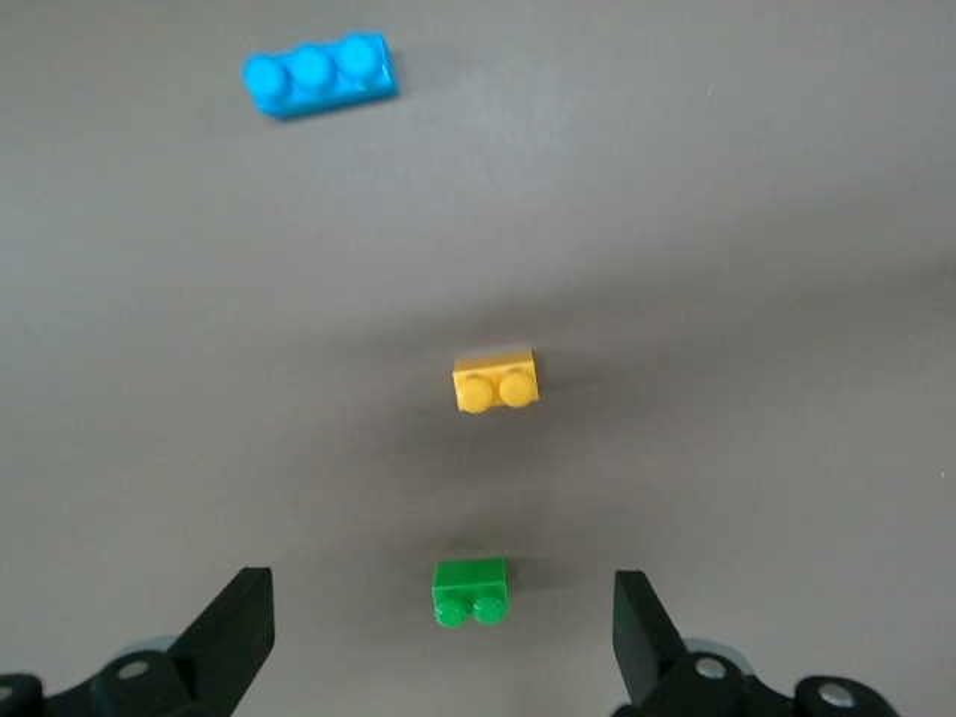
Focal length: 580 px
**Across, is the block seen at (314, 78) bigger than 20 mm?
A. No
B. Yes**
B

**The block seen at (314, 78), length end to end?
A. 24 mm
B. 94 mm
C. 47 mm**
B

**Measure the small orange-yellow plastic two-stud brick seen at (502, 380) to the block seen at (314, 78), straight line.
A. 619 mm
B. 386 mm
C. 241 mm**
C

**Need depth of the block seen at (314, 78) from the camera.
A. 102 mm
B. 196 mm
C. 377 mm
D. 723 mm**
C

